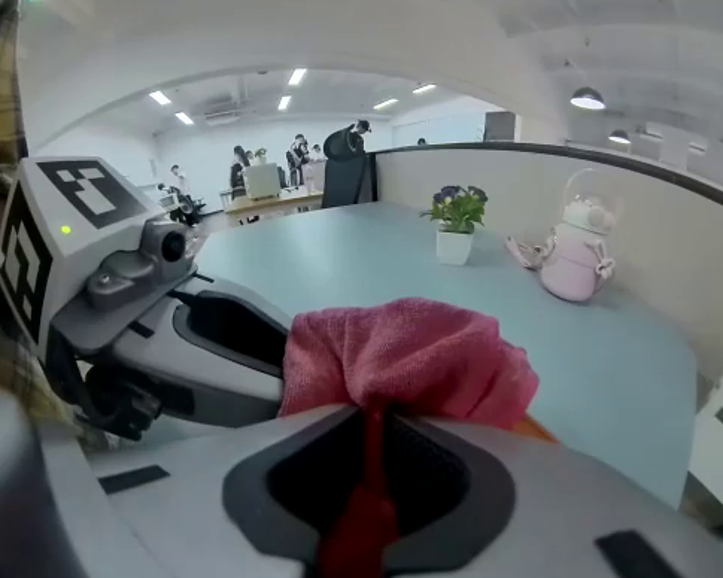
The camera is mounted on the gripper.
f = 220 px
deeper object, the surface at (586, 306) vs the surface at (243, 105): surface at (243, 105)
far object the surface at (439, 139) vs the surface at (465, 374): surface at (439, 139)
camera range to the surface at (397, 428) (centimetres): 9
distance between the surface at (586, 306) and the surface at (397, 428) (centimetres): 40
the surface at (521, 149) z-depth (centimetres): 43
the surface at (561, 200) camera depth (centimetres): 38
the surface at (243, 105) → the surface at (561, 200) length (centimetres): 640
